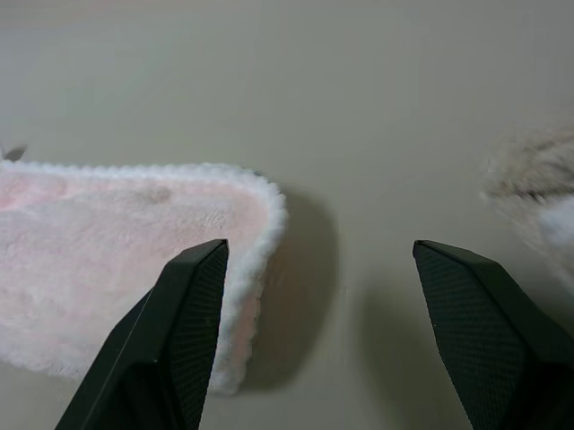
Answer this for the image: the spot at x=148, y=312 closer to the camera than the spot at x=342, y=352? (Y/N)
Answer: Y.
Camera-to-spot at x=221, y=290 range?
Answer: 0.092 m.
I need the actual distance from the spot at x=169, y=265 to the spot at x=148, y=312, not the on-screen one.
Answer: 0.014 m.
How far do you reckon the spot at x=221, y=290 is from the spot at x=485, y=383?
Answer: 0.062 m.
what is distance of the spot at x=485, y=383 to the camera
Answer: 0.067 m.
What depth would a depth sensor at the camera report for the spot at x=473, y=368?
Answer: 0.071 m.
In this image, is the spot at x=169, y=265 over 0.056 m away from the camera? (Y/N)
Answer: Y.
